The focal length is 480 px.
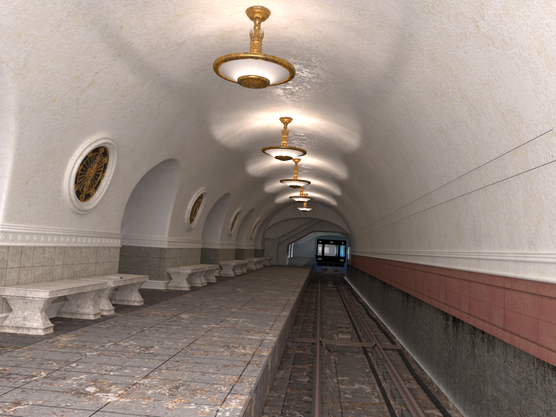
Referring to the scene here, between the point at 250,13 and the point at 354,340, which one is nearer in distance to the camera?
the point at 250,13

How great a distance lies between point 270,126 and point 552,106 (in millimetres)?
8115

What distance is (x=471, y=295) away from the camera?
6.19 metres

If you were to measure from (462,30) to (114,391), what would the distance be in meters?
4.17

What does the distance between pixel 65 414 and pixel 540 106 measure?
13.5 ft

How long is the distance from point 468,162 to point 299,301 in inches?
313

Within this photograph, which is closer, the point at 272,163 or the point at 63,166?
the point at 63,166

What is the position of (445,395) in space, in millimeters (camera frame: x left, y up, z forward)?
(-2535, -2831, 7288)

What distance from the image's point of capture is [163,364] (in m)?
4.46

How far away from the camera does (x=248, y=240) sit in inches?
953

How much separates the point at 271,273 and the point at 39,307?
601 inches

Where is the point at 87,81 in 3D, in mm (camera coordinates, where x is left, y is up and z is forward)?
(2344, 1562, 5931)

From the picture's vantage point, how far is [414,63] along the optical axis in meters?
5.56

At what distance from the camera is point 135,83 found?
6.74 metres

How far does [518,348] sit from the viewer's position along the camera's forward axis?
4921 mm

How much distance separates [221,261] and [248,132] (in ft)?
24.2

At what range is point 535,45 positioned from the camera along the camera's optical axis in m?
3.56

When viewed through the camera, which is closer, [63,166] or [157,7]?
[157,7]

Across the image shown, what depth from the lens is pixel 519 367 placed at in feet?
15.9

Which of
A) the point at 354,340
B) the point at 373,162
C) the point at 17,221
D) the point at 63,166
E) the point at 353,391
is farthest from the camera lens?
the point at 354,340

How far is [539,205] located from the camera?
168 inches

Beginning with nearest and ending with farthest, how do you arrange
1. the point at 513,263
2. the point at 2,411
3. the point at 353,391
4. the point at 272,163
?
the point at 2,411 → the point at 513,263 → the point at 353,391 → the point at 272,163

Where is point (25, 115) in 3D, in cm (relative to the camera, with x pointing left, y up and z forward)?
(281, 104, 537)
